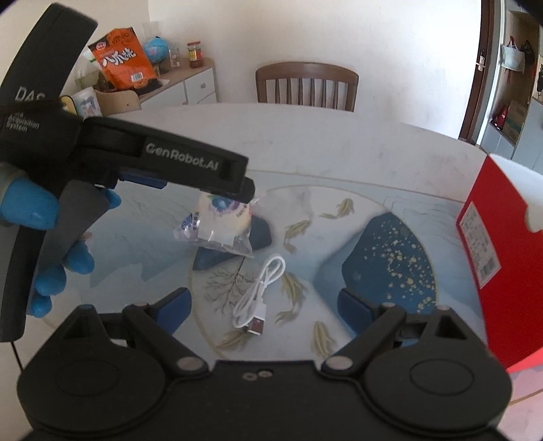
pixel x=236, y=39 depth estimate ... 37 inches.
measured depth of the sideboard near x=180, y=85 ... 32 inches.
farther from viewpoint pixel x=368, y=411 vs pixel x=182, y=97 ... Pixel x=182, y=97.
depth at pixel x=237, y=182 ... 5 inches.
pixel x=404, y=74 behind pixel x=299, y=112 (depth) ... 14 inches.
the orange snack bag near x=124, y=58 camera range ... 22 inches.
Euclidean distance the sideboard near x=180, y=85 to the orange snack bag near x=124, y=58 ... 12 inches.
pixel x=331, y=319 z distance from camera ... 8 inches.
